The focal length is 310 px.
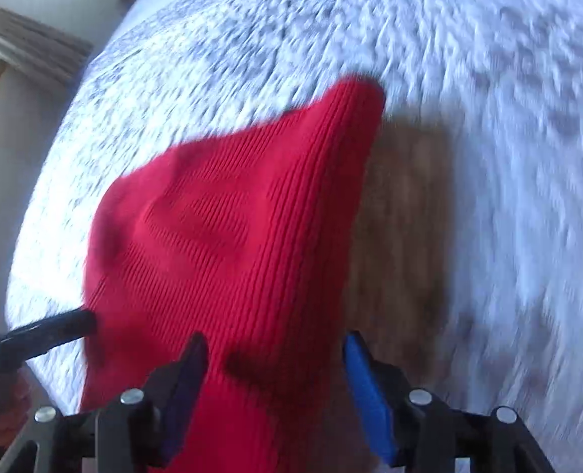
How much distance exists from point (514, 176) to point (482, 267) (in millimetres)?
57

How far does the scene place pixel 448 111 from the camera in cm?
17.0

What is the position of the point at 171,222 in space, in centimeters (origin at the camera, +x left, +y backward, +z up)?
(8.0, -19.6, 1.1)

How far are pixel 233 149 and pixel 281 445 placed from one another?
0.610ft

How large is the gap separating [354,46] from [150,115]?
0.267m

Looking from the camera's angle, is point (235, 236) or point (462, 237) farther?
point (235, 236)

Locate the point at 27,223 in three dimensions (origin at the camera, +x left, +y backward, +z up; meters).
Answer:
(0.586, -0.501, 0.045)

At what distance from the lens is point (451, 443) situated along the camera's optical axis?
0.177 ft

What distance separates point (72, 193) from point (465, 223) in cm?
50.6

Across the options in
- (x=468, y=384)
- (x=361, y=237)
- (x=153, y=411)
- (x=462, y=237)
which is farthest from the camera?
(x=361, y=237)

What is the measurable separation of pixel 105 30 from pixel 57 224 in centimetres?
135.0

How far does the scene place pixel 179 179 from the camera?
8.64 inches

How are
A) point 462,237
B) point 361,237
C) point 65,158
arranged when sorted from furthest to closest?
point 65,158 → point 361,237 → point 462,237

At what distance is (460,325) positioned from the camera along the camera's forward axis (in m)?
0.129

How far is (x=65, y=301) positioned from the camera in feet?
1.001

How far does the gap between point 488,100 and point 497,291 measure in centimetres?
12.3

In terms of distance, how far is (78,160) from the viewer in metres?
0.434

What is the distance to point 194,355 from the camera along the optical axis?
0.104m

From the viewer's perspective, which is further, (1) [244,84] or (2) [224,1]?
(2) [224,1]

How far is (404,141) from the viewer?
0.588 ft

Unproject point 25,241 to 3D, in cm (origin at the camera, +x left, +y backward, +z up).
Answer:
(55.8, -47.2, 0.4)

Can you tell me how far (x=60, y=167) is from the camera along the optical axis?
47.8cm
